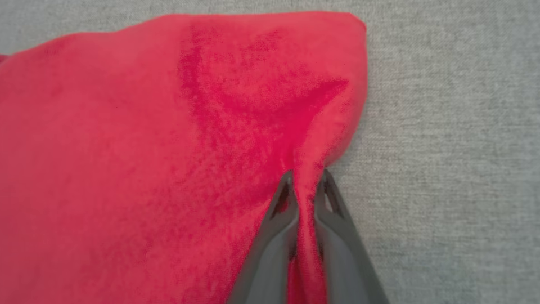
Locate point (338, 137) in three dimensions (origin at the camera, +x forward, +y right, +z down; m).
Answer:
(0.102, 0.026, -0.005)

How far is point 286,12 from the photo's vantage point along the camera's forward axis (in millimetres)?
128

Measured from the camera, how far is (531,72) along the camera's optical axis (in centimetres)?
9.7

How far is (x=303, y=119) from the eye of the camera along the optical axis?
0.373 feet

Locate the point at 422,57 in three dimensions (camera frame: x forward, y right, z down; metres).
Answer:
(0.109, 0.064, -0.039)

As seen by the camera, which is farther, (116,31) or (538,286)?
(116,31)

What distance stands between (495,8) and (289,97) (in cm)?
9.7

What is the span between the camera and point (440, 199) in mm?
94

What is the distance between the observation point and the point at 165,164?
120 mm

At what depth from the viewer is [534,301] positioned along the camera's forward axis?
0.260 feet

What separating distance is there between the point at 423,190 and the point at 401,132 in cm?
2.4

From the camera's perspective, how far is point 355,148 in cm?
10.6

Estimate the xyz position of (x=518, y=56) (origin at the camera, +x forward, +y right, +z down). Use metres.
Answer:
(0.099, 0.100, -0.039)

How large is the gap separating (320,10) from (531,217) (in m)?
0.119

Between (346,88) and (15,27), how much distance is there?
217 millimetres

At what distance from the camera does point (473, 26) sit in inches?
4.22

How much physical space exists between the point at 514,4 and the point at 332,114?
3.71 inches

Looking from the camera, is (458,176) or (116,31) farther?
(116,31)

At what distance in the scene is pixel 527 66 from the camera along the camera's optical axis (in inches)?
3.84

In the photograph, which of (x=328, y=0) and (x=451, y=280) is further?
(x=328, y=0)

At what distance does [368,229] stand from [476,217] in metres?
0.038
